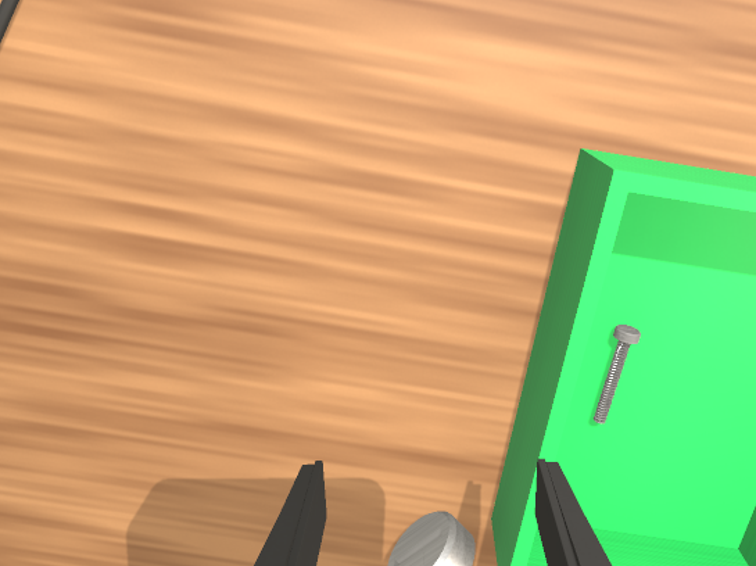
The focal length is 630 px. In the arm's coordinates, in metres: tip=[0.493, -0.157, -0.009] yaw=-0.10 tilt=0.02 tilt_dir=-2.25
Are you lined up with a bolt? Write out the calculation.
Bolt: pixel (437, 563)
Going straight down, the gripper lands at: (429, 367)
Gap right in the image: about 0.002 m
Gap up in the image: about -0.054 m
Image right, in the arm's axes = (cos(yaw), sin(yaw)) = (cos(-0.10), sin(-0.10)) = (0.995, -0.100)
Image up, in the arm's axes = (-sin(yaw), cos(yaw)) = (0.100, 0.995)
Move = gap right * image right + gap up * image up = 0.002 * (0.995, -0.100) + (-0.054) * (0.100, 0.995) = (-0.003, -0.054) m
Target = tip + move = (0.493, -0.157) + (-0.003, -0.054) = (0.490, -0.211) m
Distance to move = sqrt((-0.003)^2 + (-0.054)^2) = 0.054 m
Lined up (within 0.02 m)? 0.054 >= 0.02, so no
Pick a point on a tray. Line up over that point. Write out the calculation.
Tray: pixel (701, 387)
Going straight down, the gripper lands at: (429, 367)
Gap right in the image: about 0.086 m
Gap up in the image: about -0.006 m
Image right, in the arm's axes = (cos(yaw), sin(yaw)) = (cos(-0.10), sin(-0.10)) = (0.995, -0.100)
Image up, in the arm's axes = (-sin(yaw), cos(yaw)) = (0.100, 0.995)
Move = gap right * image right + gap up * image up = 0.086 * (0.995, -0.100) + (-0.006) * (0.100, 0.995) = (0.085, -0.015) m
Target = tip + move = (0.493, -0.157) + (0.085, -0.015) = (0.578, -0.172) m
Distance to move = sqrt(0.085^2 + (-0.015)^2) = 0.086 m
Lined up already (within 0.02 m)? 0.086 >= 0.02, so no
